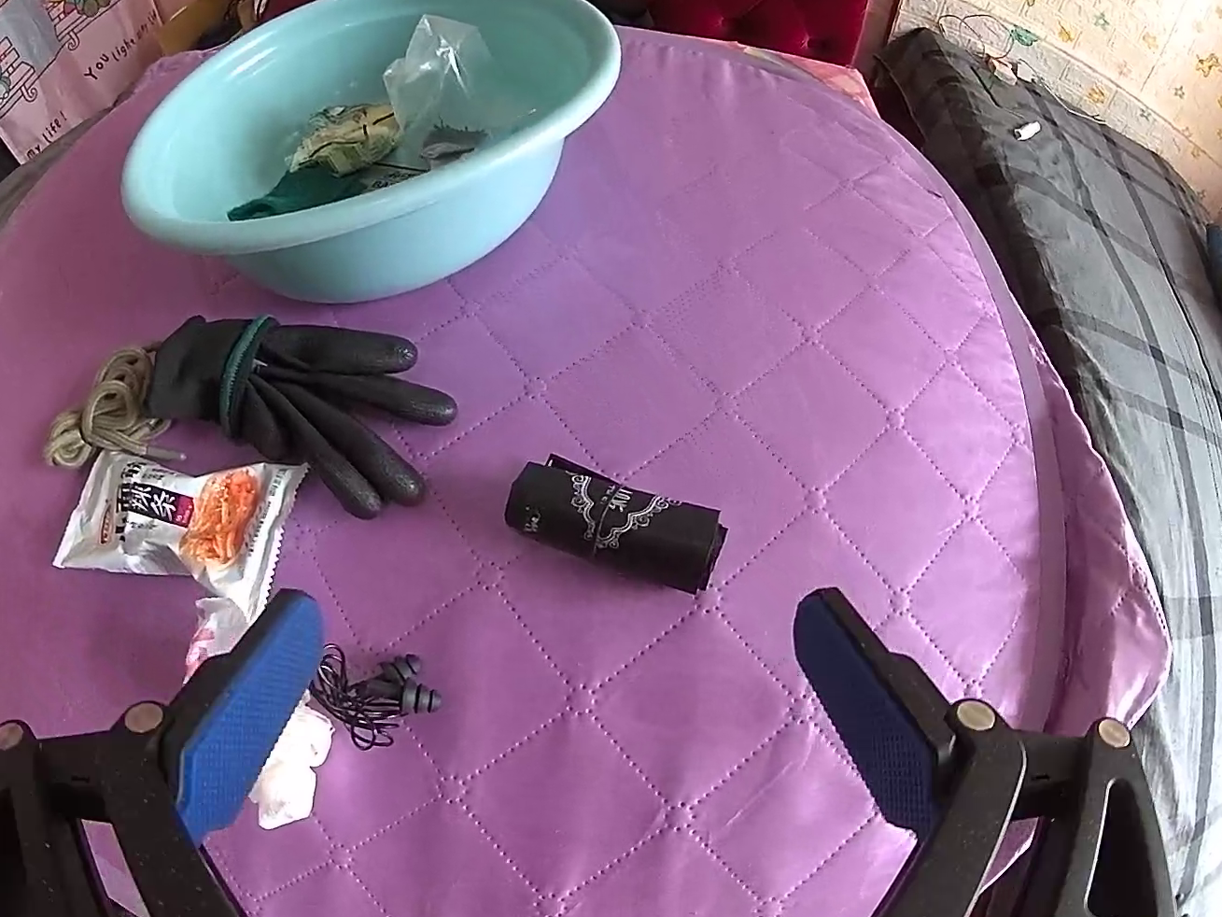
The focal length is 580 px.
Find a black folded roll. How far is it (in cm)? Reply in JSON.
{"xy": [621, 528], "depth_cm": 19.8}
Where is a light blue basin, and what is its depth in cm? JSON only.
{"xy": [350, 266], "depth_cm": 23.2}
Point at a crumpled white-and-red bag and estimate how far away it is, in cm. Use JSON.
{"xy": [289, 770], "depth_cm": 16.1}
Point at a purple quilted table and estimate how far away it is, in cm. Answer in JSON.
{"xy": [761, 341], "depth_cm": 26.1}
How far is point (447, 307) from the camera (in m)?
0.281
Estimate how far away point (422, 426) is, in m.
0.250
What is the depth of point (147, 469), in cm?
21.8
